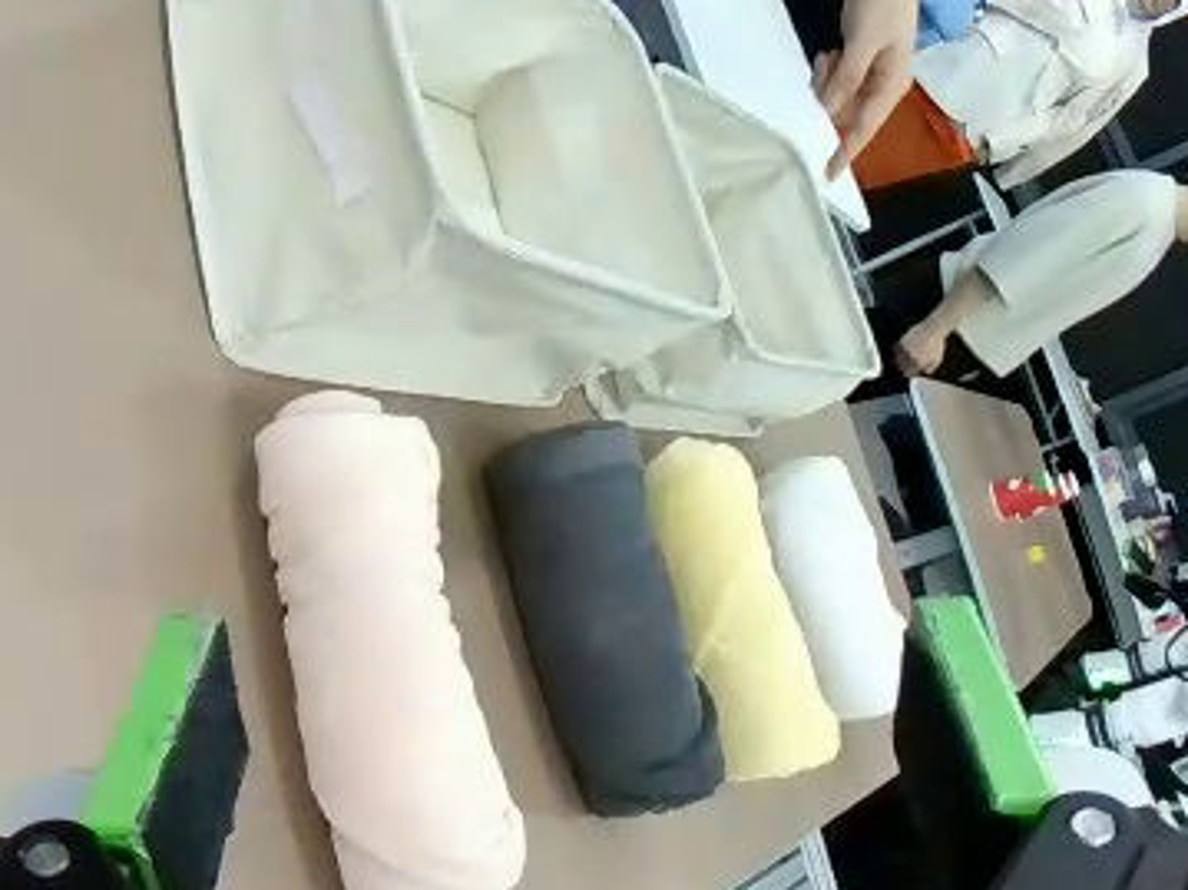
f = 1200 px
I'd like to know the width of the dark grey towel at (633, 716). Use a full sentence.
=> For the dark grey towel at (633, 716), the width is 7.8 cm.
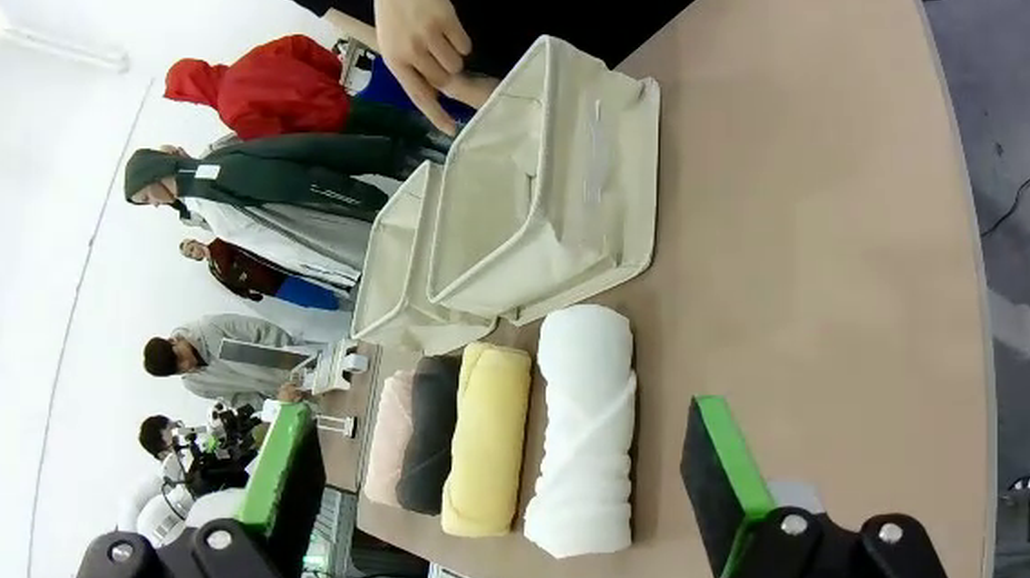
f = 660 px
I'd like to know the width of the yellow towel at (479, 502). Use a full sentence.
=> For the yellow towel at (479, 502), the width is 7.7 cm.
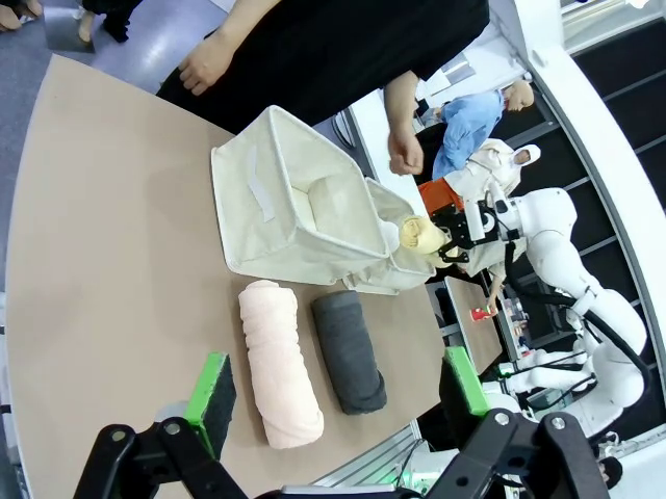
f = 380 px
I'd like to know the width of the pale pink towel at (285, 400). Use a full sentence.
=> For the pale pink towel at (285, 400), the width is 6.5 cm.
